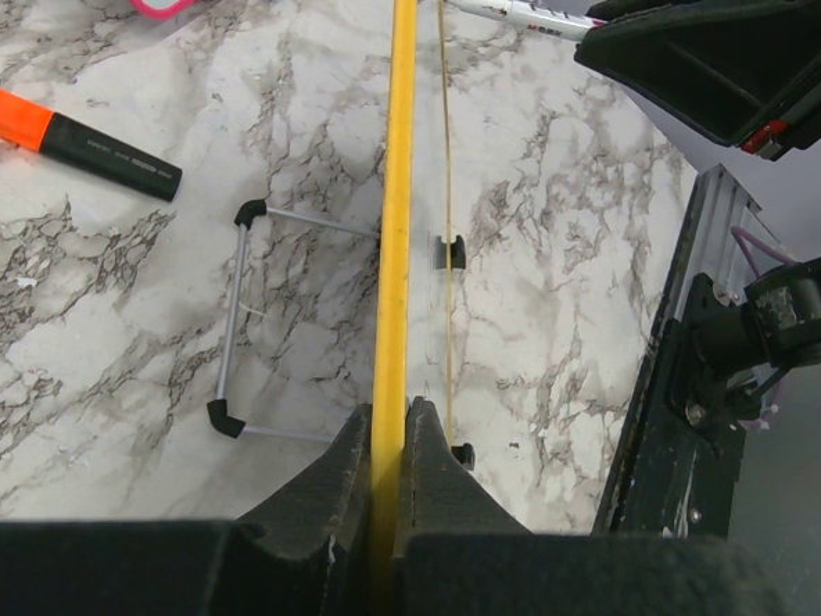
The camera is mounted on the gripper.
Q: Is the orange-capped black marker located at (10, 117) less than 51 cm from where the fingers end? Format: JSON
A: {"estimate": true}
